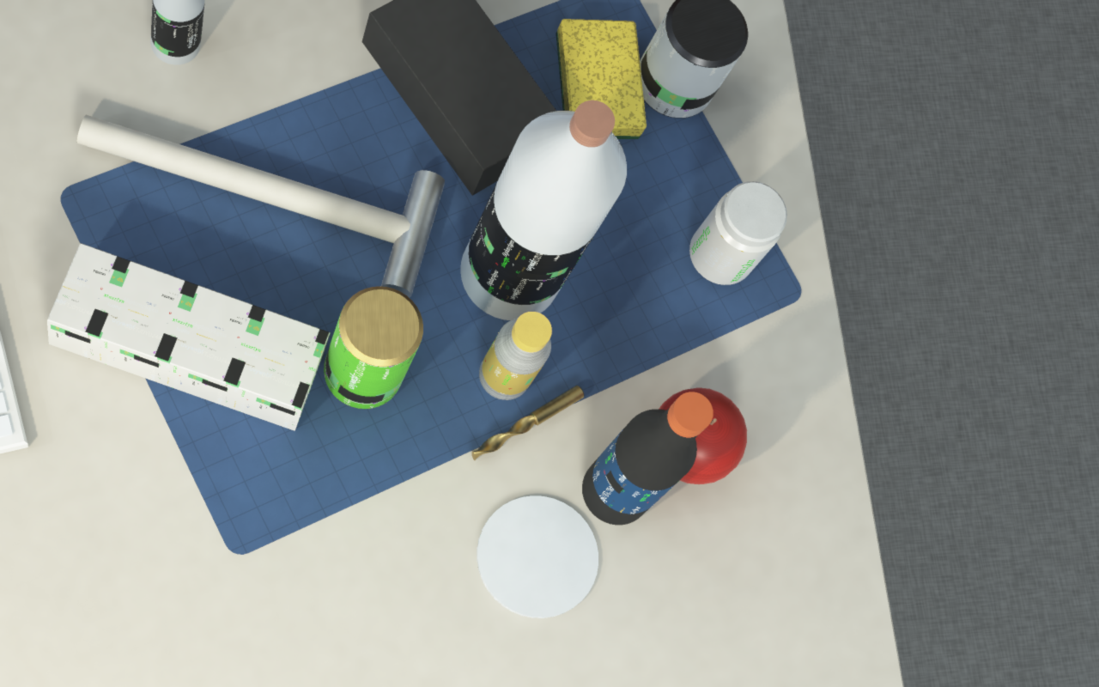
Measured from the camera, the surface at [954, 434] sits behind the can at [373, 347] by 0.99 m.
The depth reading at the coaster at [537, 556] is 1.60 m.
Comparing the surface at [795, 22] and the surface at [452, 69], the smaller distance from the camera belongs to the surface at [452, 69].
